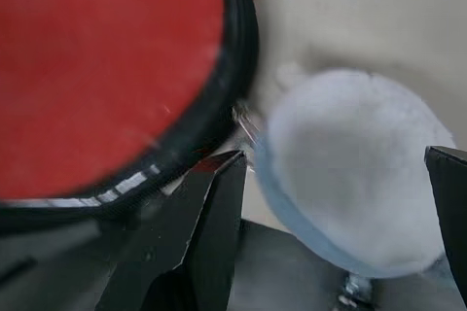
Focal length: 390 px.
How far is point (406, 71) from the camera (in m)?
0.193
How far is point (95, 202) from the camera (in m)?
0.180
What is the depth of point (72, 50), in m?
0.193
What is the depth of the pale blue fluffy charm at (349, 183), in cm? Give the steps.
Physical size ~ 6.9 cm
Edges: (341, 267), (362, 71)
Size in pixels = sqrt((362 - 341)**2 + (267 - 71)**2) = 197 px
Depth = focal length * physical size / size in pixels = 390 * 6.9 / 197 = 13.7 cm
